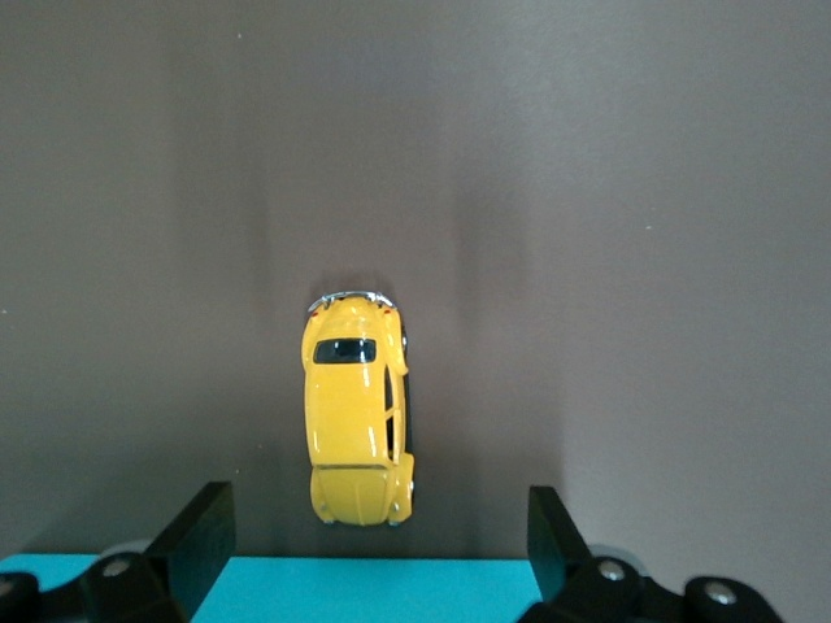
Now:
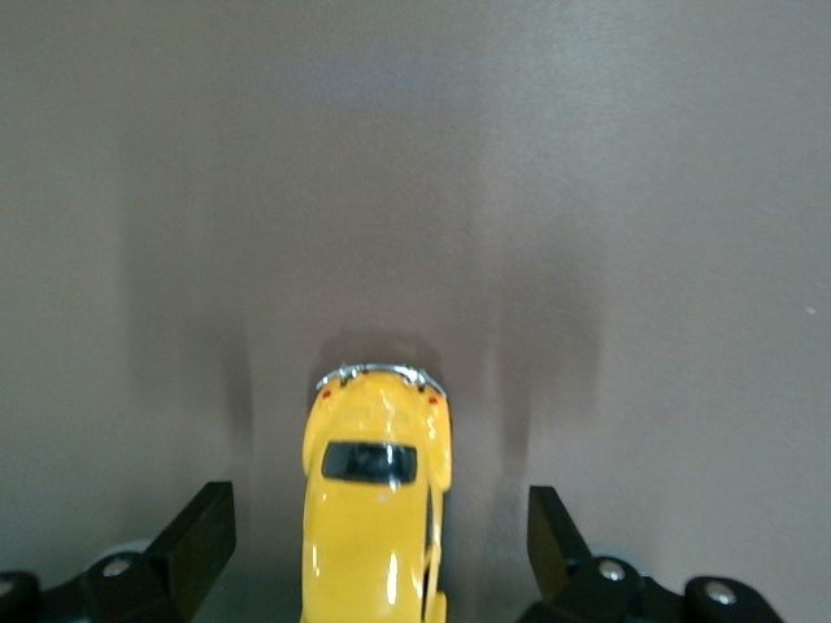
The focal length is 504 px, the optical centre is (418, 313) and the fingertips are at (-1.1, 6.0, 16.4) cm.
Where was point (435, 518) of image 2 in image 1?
[394, 389]
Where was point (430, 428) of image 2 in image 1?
[386, 329]
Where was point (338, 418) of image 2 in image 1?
[323, 328]
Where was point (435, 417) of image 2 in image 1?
[389, 321]
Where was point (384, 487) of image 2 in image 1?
[355, 365]
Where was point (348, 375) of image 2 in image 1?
[329, 301]
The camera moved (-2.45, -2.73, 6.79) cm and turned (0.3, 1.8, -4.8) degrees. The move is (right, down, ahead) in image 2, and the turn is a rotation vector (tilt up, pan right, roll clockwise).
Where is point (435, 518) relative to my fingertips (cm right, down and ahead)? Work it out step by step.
In image 1: (394, 389)
Lens distortion: small
Without the rotation = (394, 389) rotated by (-0.3, -1.8, 4.8) degrees = (372, 389)
Parallax in y = 389 - 518 = -129 px
Pixels from centre = 389 - 313 = 76 px
Depth = (focal length * move down - pixels from centre * move ahead) / parallax = (504 * (-2.73) - 76 * 6.79) / (-129) = (-1375.92 - 516.04) / (-129) = -1891.96 / (-129) = 14.7 cm
Right of the camera = (x - centre x) * depth / focal length = (435 - 418) * 14.7 / 504 = 0.5 cm
Down from the camera = (y - centre y) * depth / focal length = (518 - 313) * 14.7 / 504 = 6.0 cm
From the fingertips = (right, down, depth) - fingertips = (0.5, 6.0, 14.7) - (-1.1, 6.0, 16.4) = (1.6, 0.0, -1.7) cm
Would the fingertips close on that exact spot? yes
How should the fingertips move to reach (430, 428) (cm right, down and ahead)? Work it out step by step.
In image 1: (386, 329)
Lens distortion: small
Without the rotation = (386, 329) rotated by (-0.3, -1.8, 4.8) degrees = (369, 328)
Parallax in y = 328 - 428 = -100 px
Pixels from centre = 328 - 313 = 15 px
Depth = (focal length * move down - pixels from centre * move ahead) / parallax = (504 * (-2.73) - 15 * 6.79) / (-100) = (-1375.92 - 101.85) / (-100) = -1477.77 / (-100) = 14.8 cm
Right of the camera = (x - centre x) * depth / focal length = (430 - 418) * 14.8 / 504 = 0.4 cm
Down from the camera = (y - centre y) * depth / focal length = (428 - 313) * 14.8 / 504 = 3.4 cm
From the fingertips = (right, down, depth) - fingertips = (0.4, 3.4, 14.8) - (-1.1, 6.0, 16.4) = (1.5, -2.6, -1.6) cm
Would the fingertips close on that exact spot? no
